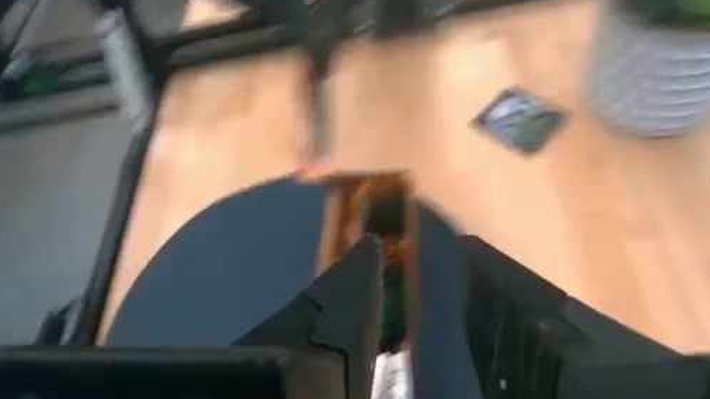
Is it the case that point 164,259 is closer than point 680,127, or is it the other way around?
point 680,127

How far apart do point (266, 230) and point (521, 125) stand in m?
0.296

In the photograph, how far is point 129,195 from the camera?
1.890 feet

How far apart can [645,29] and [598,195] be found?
15.1 centimetres

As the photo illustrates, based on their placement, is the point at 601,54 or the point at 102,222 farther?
the point at 102,222

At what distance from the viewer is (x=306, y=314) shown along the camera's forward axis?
70 millimetres

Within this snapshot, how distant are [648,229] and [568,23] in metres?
0.288

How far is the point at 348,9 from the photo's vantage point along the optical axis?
0.661 feet

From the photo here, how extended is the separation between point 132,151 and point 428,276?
1.405ft

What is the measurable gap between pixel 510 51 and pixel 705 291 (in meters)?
0.332

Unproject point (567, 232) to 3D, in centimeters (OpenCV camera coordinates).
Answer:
(19.7, 3.0, 41.6)

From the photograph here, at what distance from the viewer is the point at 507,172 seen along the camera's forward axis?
46.4 centimetres

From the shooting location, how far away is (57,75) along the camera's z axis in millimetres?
735

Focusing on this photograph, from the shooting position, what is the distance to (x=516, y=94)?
0.511 meters

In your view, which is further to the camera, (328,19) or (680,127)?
(680,127)

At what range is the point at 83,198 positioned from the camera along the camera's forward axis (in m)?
0.675

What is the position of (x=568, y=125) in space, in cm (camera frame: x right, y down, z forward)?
(22.7, -7.8, 47.5)

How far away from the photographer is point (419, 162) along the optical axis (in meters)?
0.497

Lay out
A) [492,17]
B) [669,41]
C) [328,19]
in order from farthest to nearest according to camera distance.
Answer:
[492,17]
[669,41]
[328,19]

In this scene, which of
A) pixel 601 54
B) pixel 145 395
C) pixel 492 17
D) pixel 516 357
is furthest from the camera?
pixel 492 17

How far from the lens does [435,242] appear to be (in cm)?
44.2

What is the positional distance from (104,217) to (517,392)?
675 millimetres

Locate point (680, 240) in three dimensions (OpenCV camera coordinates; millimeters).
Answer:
(285, 36, 386)
